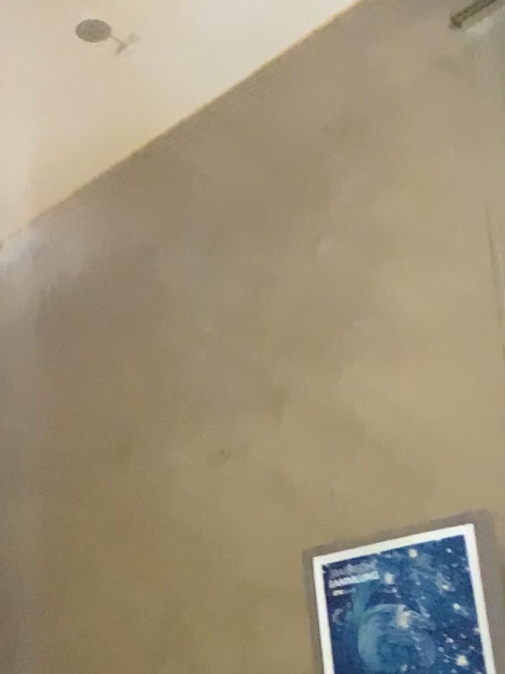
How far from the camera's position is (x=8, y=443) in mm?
4596

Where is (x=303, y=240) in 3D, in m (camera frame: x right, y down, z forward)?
(0.15, -0.29, 3.67)

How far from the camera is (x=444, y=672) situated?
99.3 inches

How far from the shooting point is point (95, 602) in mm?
3966

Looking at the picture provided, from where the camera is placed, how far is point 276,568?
340 centimetres

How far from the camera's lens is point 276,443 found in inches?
139

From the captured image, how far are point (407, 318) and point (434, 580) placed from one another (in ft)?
3.00

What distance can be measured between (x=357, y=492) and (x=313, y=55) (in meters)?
1.46

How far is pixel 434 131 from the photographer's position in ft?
11.1

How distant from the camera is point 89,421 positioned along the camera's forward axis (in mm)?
4237

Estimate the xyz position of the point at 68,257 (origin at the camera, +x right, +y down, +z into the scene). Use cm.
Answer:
(-73, -31, 462)

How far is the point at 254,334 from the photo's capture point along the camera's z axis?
372 cm

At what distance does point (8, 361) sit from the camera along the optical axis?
4756 mm

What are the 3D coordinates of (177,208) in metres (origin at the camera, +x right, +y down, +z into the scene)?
(-0.27, -0.45, 4.18)
